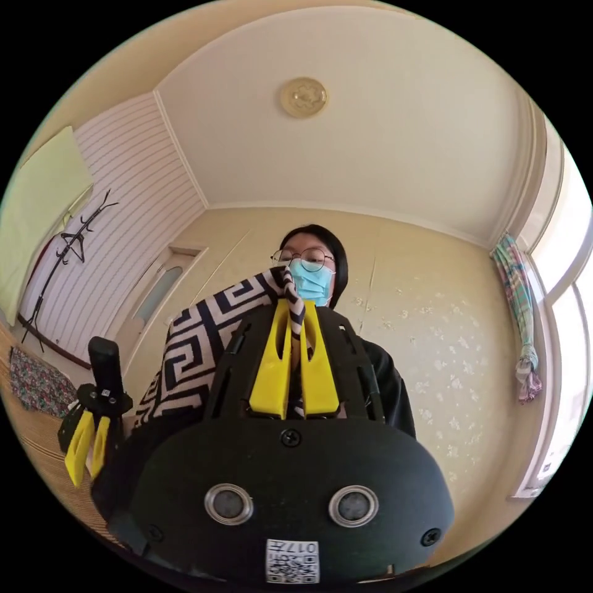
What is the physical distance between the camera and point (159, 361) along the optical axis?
1178mm

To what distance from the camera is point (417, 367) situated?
861 millimetres

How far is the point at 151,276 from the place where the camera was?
1967 millimetres

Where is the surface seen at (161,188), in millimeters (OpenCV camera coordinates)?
(-1941, -1592, 1653)

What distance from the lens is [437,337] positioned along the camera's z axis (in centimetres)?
91.8

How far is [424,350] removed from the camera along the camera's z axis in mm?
900

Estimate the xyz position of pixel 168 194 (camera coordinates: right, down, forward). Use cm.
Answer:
(-189.2, -155.3, 177.9)

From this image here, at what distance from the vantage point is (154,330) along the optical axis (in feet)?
4.464

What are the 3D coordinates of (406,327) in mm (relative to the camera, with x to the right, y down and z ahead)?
(681, 161, 995)

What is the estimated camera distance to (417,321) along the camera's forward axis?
39.35 inches

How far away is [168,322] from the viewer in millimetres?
1350

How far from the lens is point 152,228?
1.787 m

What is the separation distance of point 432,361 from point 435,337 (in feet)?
0.535
